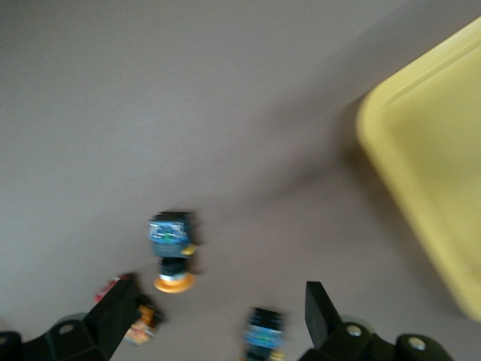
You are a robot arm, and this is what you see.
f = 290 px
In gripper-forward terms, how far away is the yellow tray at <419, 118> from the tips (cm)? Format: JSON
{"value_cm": 11.0}
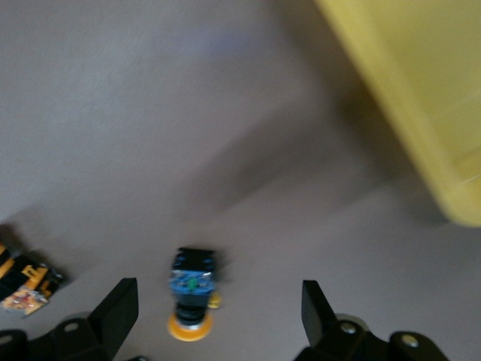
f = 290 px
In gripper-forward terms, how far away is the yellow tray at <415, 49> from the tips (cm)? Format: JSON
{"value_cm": 4.1}
